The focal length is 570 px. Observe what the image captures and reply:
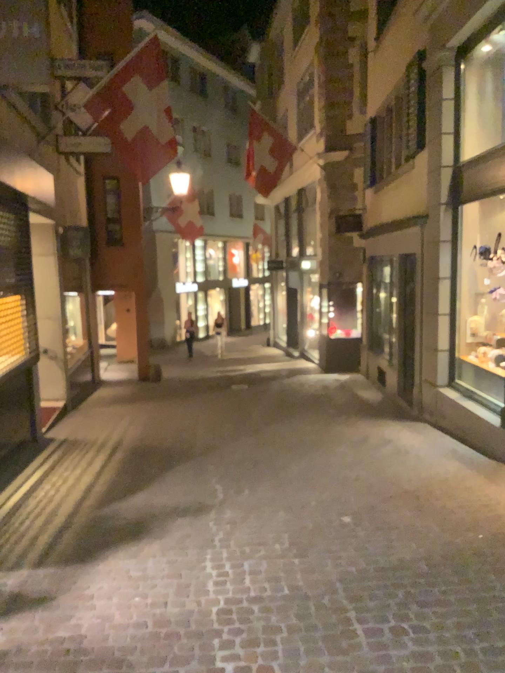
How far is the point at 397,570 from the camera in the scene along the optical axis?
3.39 m

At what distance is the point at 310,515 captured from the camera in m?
4.31

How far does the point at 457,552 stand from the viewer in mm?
3615

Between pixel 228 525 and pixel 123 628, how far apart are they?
139 cm

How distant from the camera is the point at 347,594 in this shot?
10.3 ft

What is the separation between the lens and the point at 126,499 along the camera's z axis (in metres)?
4.71

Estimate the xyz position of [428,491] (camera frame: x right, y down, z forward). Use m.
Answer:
(1.48, 1.35, 4.72)

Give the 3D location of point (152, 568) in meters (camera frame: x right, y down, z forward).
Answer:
(-0.61, 1.47, 3.49)

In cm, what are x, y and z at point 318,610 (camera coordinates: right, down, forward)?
(35, 149, 300)

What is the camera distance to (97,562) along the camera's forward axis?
11.7 feet

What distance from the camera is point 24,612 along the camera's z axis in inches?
118

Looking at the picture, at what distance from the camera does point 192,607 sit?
119 inches

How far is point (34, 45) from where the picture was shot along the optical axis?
13.4 feet

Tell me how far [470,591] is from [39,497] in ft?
11.3
